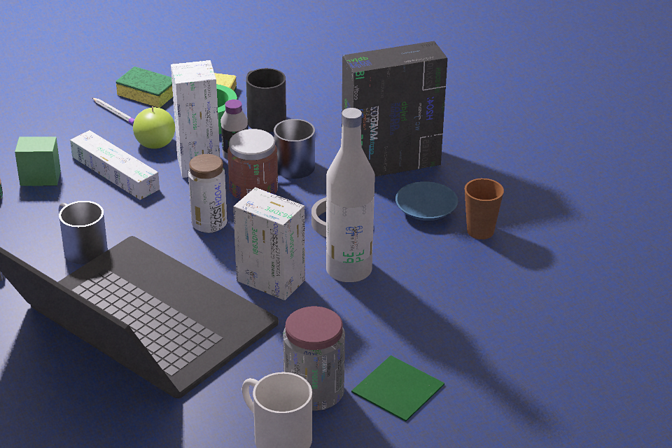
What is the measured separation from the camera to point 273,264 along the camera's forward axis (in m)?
2.247

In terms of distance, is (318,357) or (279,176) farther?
(279,176)

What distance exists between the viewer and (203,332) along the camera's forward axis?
86.43 inches

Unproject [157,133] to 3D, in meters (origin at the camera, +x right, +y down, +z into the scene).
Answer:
(-0.323, -0.164, 2.580)

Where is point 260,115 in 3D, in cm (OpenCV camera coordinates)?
(-14.1, -20.3, 265.0)

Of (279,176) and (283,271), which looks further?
(279,176)

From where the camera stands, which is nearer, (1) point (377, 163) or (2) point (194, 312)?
(2) point (194, 312)

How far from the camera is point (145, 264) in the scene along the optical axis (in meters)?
2.331

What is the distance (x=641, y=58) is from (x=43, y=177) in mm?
1230

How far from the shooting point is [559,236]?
2.421 metres

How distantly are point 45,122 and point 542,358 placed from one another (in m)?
1.084

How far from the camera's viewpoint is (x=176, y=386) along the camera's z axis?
2.101 metres

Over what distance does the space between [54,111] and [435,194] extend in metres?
0.764

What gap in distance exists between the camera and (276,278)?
2.261 m

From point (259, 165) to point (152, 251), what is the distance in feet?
0.790

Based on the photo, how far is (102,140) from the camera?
2.576 metres

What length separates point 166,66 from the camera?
286.3cm
